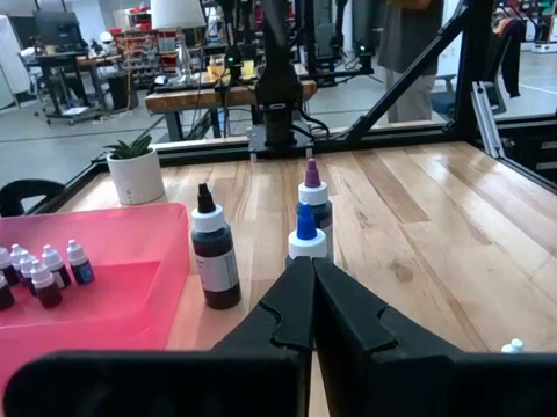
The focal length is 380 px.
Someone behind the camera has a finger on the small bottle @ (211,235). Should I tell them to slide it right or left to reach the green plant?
Left.
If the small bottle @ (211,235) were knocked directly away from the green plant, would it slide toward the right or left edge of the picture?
Right.
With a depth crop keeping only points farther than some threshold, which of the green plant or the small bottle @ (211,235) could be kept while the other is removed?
The green plant.
